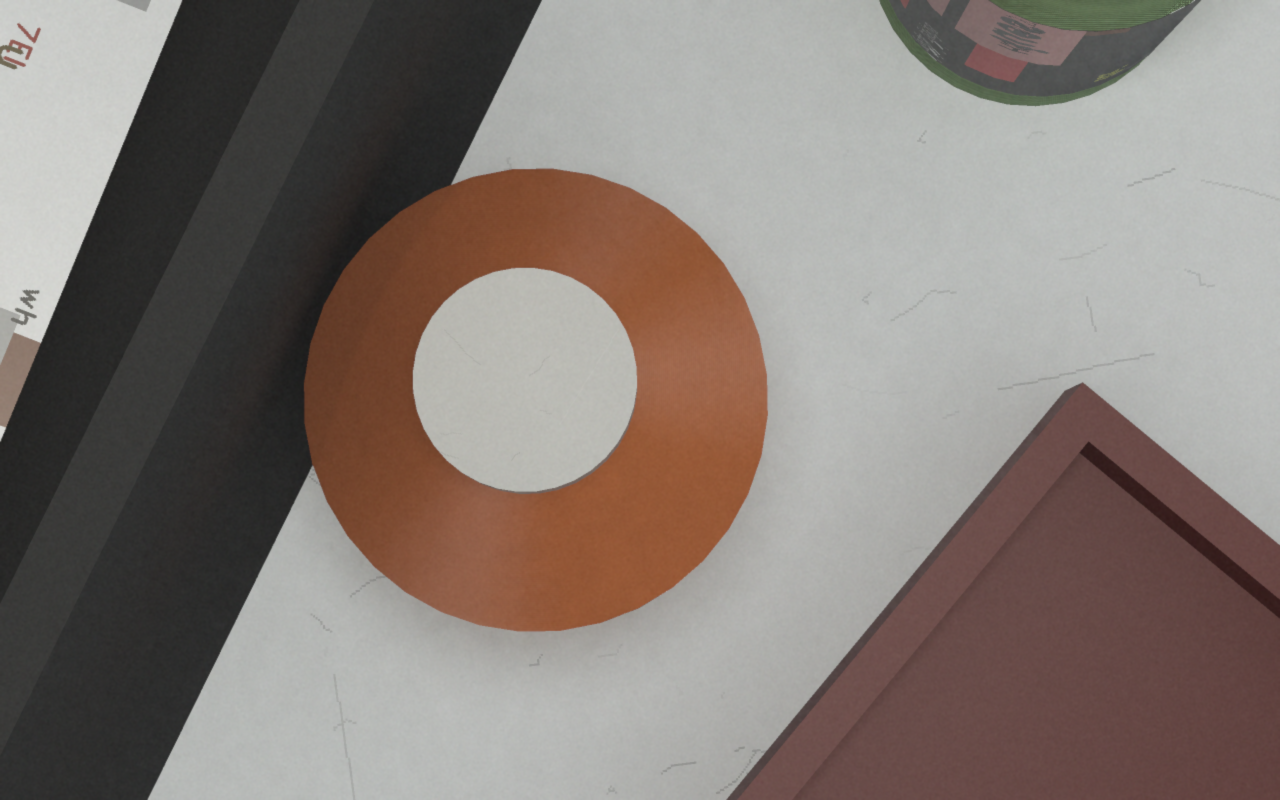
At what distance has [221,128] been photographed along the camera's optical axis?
0.728 metres

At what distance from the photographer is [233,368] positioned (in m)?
0.550

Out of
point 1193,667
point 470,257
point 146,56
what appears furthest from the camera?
point 1193,667

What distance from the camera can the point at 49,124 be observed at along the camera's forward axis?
0.631 meters

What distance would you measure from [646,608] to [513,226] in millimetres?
158

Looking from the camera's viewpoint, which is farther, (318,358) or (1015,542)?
(1015,542)

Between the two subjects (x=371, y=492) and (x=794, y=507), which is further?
(x=794, y=507)

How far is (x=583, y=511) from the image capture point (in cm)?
57.1

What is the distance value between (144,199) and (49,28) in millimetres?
97

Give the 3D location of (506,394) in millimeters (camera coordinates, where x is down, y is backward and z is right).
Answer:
(-1, -542, -18)

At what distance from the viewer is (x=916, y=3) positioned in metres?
0.687

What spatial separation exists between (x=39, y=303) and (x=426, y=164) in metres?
0.076

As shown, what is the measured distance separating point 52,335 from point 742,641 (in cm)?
13.5

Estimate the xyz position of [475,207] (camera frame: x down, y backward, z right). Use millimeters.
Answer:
(-28, -591, -24)

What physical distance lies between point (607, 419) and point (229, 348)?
0.168 feet

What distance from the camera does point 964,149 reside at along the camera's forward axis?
0.731m

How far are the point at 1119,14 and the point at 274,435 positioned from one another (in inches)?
5.81

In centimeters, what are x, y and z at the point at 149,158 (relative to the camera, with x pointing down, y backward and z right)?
(-4.3, -72.8, -8.8)

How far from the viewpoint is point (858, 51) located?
73.2 centimetres

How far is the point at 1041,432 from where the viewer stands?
0.698m

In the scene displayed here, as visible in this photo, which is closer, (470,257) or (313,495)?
(470,257)

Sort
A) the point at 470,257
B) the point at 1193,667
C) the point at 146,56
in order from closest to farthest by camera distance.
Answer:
the point at 470,257 → the point at 146,56 → the point at 1193,667

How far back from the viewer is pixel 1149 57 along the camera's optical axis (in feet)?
2.400
